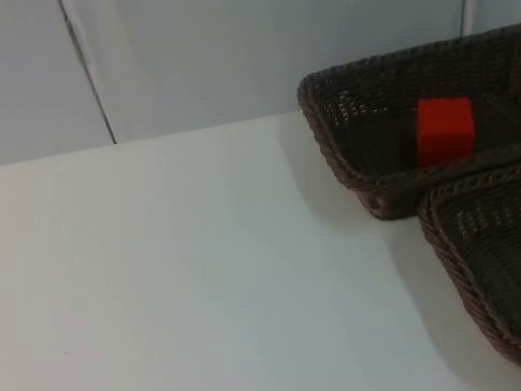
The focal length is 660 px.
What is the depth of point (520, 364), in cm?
44.8
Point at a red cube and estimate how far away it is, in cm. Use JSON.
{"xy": [445, 118], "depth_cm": 61.0}
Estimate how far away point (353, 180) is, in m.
0.562
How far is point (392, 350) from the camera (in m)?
0.528
